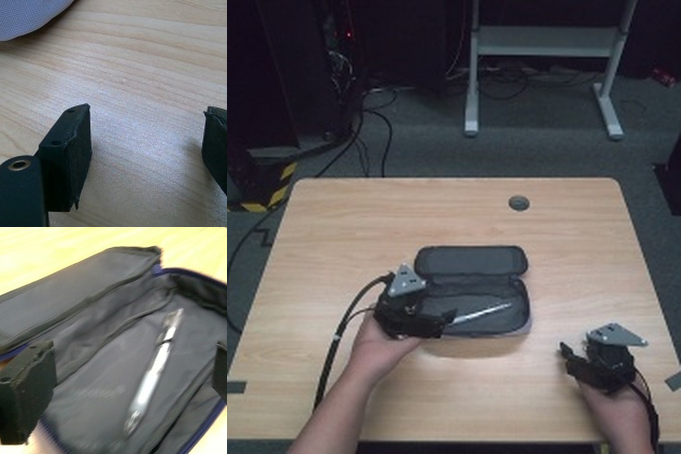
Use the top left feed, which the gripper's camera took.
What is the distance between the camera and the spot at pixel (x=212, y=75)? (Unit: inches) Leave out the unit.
5.0
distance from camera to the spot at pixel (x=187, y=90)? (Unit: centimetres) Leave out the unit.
12.3
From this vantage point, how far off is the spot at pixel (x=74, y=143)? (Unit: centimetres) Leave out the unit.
7.3
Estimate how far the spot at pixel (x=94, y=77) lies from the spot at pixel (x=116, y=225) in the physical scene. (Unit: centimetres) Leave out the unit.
7.6
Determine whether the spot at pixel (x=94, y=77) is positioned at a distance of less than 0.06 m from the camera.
no
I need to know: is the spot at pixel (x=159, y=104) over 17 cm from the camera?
no
